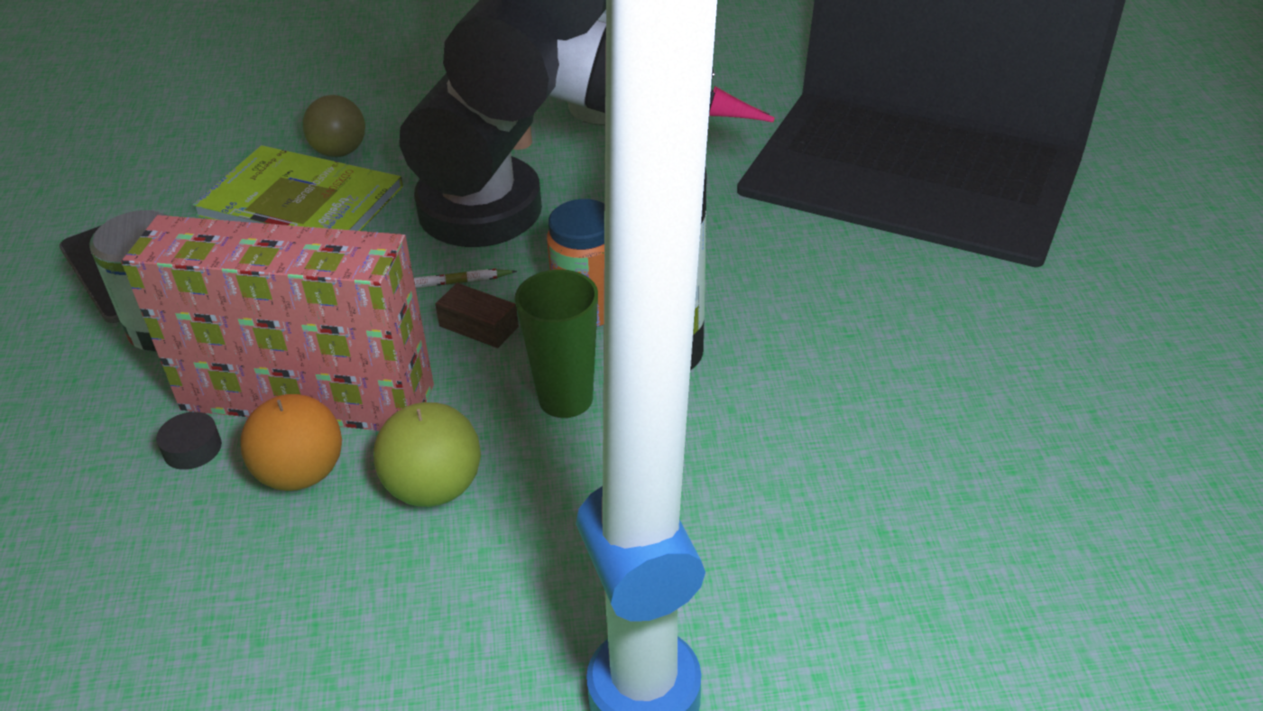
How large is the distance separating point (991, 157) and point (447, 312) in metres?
0.600

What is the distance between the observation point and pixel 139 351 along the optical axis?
1083mm

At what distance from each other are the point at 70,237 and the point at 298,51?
0.423 m

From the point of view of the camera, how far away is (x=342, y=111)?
4.176 feet

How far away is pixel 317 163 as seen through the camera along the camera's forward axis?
1.281 m

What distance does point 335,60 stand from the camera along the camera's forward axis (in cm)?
148.0

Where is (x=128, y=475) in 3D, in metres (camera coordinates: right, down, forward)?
(-0.409, 0.098, 0.969)

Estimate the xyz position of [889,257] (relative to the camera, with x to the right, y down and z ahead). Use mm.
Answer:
(251, -95, 1155)

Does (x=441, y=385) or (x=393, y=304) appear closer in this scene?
(x=393, y=304)

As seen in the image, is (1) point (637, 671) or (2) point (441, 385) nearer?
(1) point (637, 671)

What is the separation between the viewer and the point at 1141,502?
919 mm

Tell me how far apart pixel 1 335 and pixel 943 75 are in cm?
98.2

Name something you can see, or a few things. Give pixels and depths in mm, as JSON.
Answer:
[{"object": "pen", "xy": [460, 277], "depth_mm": 1137}, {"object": "cup", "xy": [560, 340], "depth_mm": 935}]

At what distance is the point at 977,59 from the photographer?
1264 mm

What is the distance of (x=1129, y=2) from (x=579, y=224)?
0.921 meters

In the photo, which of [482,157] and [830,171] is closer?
[482,157]

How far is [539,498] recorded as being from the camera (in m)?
0.939

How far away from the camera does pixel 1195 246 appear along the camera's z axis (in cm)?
115.4
